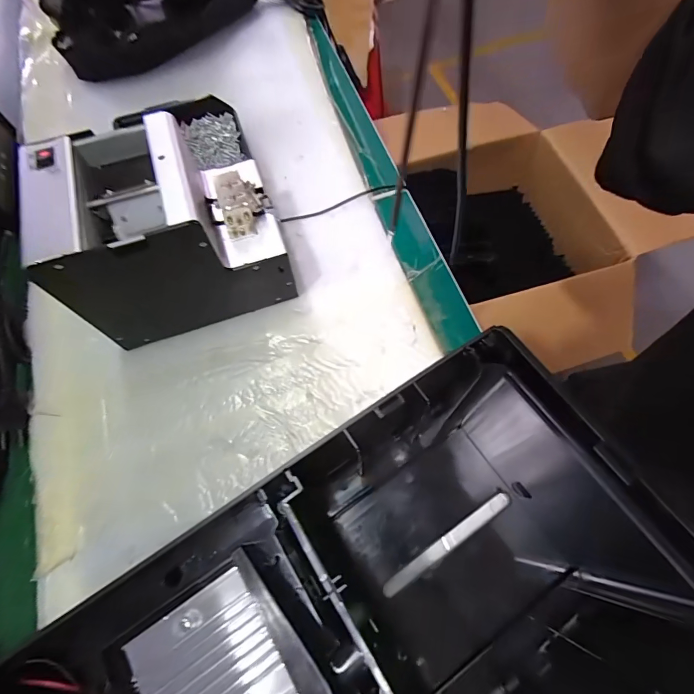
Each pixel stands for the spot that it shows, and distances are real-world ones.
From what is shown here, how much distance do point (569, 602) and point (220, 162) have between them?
1.700 feet

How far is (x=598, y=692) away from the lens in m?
0.214

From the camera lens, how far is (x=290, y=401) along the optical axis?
0.370m

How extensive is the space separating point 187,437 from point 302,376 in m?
0.118

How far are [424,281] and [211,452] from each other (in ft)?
0.883

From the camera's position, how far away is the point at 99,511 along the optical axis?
0.335m

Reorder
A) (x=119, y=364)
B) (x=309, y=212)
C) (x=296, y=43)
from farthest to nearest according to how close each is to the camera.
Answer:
(x=296, y=43)
(x=309, y=212)
(x=119, y=364)

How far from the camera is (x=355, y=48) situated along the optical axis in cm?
114.2

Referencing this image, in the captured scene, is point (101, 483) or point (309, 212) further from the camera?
point (309, 212)

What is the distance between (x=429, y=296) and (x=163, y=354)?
273 millimetres

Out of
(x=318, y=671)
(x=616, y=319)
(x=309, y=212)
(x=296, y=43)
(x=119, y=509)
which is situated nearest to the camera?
(x=318, y=671)

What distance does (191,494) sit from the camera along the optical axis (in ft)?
1.118

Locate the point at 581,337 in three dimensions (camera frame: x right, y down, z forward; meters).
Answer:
(0.467, -0.019, 0.795)

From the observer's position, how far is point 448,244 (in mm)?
871

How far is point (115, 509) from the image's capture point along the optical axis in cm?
33.4

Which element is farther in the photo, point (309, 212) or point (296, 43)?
point (296, 43)

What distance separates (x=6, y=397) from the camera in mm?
379

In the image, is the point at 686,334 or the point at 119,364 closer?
the point at 686,334

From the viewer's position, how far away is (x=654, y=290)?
1.333 meters

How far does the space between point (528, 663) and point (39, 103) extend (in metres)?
0.850

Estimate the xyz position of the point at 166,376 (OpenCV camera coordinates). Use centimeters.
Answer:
(-17.3, 2.8, 38.1)

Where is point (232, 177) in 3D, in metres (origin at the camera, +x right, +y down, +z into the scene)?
(-0.102, -0.150, 0.353)

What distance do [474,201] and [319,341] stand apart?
819 millimetres
